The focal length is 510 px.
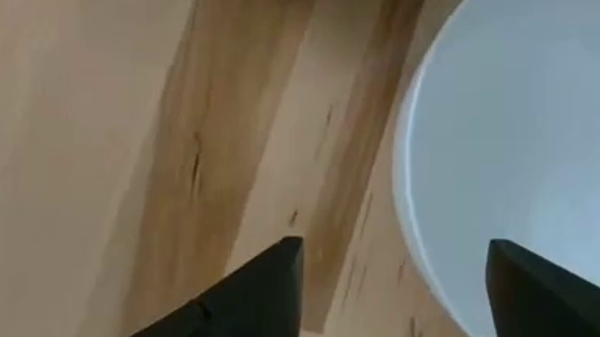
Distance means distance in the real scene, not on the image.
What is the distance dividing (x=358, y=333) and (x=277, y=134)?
0.286 ft

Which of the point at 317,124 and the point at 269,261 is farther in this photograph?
the point at 317,124

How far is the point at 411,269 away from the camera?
20.9 centimetres

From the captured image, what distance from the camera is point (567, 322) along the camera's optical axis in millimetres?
70

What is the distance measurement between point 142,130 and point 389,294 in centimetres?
11.7

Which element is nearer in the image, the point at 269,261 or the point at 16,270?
the point at 269,261

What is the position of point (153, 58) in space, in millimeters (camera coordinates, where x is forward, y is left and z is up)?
(199, 55, 42)

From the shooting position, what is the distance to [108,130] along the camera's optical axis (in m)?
0.196

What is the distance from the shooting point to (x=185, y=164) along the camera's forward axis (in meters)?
0.199

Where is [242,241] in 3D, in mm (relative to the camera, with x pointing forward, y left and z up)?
(200, 22, -28)

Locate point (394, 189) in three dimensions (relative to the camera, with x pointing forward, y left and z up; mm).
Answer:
(208, -40, -9)

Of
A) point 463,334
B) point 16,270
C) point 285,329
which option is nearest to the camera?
point 285,329

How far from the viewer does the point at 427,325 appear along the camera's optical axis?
8.22 inches

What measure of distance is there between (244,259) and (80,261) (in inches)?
2.30

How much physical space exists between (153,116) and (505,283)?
0.486 feet

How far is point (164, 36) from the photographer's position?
0.200m

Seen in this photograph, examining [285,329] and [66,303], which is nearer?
[285,329]

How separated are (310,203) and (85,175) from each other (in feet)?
0.274

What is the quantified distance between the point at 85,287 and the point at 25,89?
7.5 centimetres

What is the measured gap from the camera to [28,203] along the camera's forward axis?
19.2 centimetres

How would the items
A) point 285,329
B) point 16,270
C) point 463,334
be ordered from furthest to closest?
point 463,334
point 16,270
point 285,329

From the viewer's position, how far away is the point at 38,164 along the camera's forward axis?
19.3 cm

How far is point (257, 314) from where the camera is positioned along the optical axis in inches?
2.85
